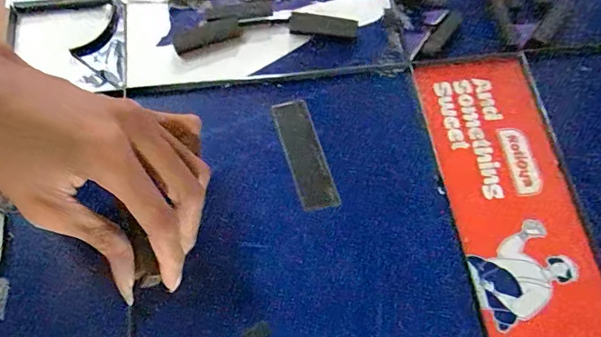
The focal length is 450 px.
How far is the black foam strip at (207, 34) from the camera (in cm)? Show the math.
Edges: (172, 45), (239, 24)
Real size ≈ 5.1 cm
Apparent size = √((239 − 172)² + (45 − 24)²) = 70 px
Distance = focal length × real size ÷ apparent size = 450 × 5.1 ÷ 70 = 32.8 cm
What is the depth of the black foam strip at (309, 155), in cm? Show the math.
Edges: (287, 102), (322, 209)
Real size ≈ 7.4 cm
Apparent size = √((322 − 287)² + (209 − 102)²) = 113 px
Distance = focal length × real size ÷ apparent size = 450 × 7.4 ÷ 113 = 29.5 cm
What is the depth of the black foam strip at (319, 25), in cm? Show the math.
Edges: (288, 22), (358, 29)
Real size ≈ 5.1 cm
Apparent size = √((358 − 288)² + (29 − 22)²) = 70 px
Distance = focal length × real size ÷ apparent size = 450 × 5.1 ÷ 70 = 32.8 cm
